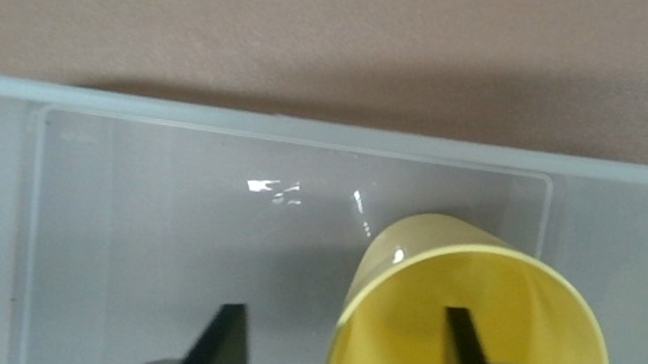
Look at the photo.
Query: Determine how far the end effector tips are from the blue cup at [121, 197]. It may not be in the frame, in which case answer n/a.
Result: n/a
